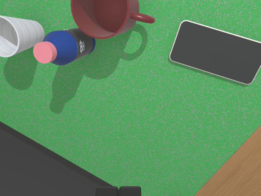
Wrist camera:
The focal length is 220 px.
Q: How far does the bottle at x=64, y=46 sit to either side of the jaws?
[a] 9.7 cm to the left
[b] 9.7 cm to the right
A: a
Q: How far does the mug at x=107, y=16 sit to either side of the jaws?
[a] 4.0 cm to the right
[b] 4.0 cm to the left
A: b
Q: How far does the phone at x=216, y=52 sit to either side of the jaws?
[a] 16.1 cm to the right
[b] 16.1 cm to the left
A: a
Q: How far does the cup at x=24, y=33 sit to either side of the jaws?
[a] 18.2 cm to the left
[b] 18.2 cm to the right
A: a
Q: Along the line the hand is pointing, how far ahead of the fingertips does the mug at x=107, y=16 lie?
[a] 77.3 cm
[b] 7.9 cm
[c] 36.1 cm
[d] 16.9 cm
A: c
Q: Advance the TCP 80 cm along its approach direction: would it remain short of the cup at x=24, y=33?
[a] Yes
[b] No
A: b
